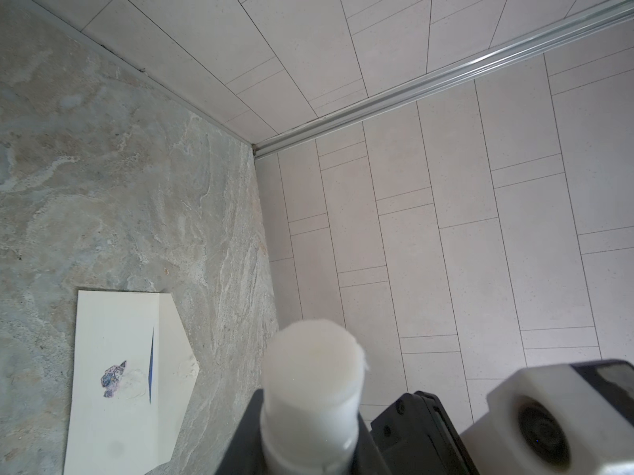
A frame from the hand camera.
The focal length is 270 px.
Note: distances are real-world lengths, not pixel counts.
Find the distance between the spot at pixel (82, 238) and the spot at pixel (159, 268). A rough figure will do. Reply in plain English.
Close to 111 millimeters.
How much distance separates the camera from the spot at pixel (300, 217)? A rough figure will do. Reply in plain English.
About 776 millimeters.
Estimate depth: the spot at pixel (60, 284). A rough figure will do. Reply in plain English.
The camera is 272 millimeters from the spot at pixel (60, 284).
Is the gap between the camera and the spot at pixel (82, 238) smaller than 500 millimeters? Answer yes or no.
Yes
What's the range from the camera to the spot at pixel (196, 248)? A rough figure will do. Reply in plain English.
The depth is 479 millimeters.
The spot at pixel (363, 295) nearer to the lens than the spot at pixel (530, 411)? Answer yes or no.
No
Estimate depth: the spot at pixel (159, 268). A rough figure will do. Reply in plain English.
That's 396 millimeters.
